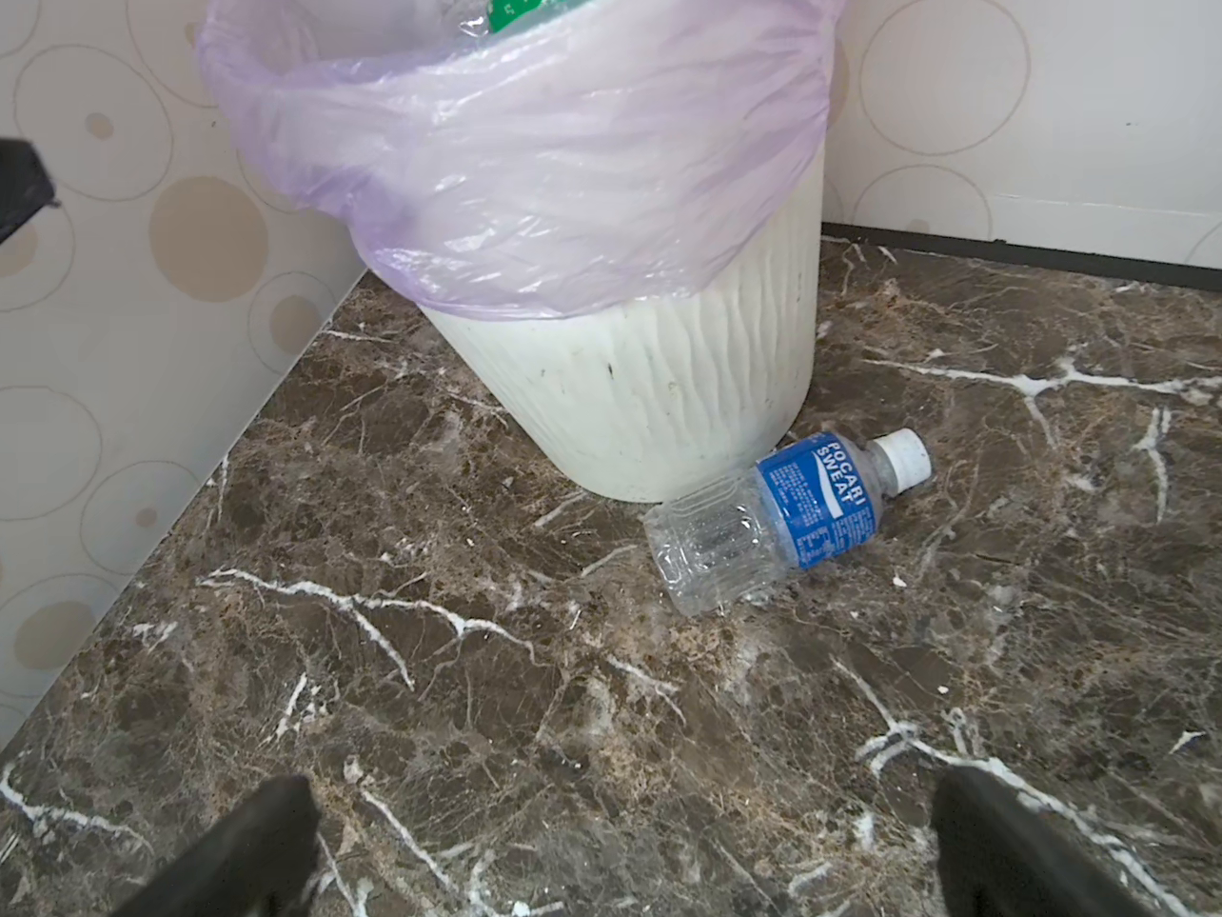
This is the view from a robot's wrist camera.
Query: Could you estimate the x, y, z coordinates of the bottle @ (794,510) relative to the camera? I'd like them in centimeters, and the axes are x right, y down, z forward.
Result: (8.9, 3.5, 34.0)
